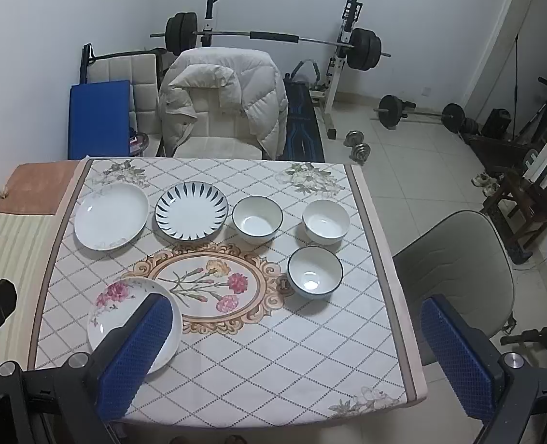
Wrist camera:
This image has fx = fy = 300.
> Of the spot at pixel (432, 49) and the spot at pixel (175, 129), which has the smaller depth? Format: JSON
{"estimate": "spot at pixel (175, 129)"}
> Along the viewing direction, how far away is the spot at pixel (245, 325) (m)? Format: JSON
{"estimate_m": 0.58}
> How far does the spot at pixel (389, 218) lie from the point of view of this shot (m)? Format: JSON
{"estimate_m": 1.74}
> I want the depth gap: how far behind the spot at pixel (467, 317) is the spot at pixel (189, 127) (m)? Format: JSON
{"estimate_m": 0.69}
